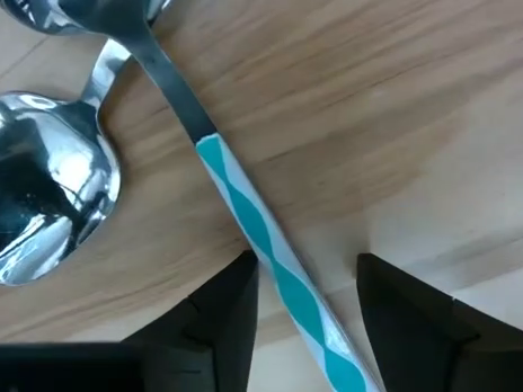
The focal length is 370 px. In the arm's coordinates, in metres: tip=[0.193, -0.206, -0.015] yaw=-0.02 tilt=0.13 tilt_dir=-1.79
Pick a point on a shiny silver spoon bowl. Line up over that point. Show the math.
Shiny silver spoon bowl: at (23, 203)
Spot straight below the gripper: (308, 269)
Gap right in the image ≈ -0.073 m
Gap up in the image ≈ 0.027 m
Image right, in the arm's axes = (cos(yaw), sin(yaw)) = (cos(-0.02), sin(-0.02)) = (1.000, -0.020)
Image up, in the arm's axes = (-sin(yaw), cos(yaw)) = (0.020, 1.000)
Move = gap right × image right + gap up × image up = -0.073 × (1.000, -0.020) + 0.027 × (0.020, 1.000) = (-0.072, 0.028) m
New position = tip + move = (0.193, -0.206) + (-0.072, 0.028) = (0.121, -0.178) m
Length of the move = √((-0.072)² + 0.028²) = 0.077 m
Lined up before the move (within 0.02 m)? 0.077 ≥ 0.02, so no
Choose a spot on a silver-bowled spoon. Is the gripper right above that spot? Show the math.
Silver-bowled spoon: at (271, 242)
Spot straight below the gripper: (308, 269)
Gap right in the image ≈ -0.011 m
Gap up in the image ≈ 0.016 m
Image right, in the arm's axes = (cos(yaw), sin(yaw)) = (cos(-0.02), sin(-0.02)) = (1.000, -0.020)
Image up, in the arm's axes = (-sin(yaw), cos(yaw)) = (0.020, 1.000)
Move = gap right × image right + gap up × image up = -0.011 × (1.000, -0.020) + 0.016 × (0.020, 1.000) = (-0.011, 0.016) m
New position = tip + move = (0.193, -0.206) + (-0.011, 0.016) = (0.182, -0.190) m
Length of the move = √((-0.011)² + 0.016²) = 0.019 m
Lined up (within 0.02 m)? 0.019 < 0.02, so yes
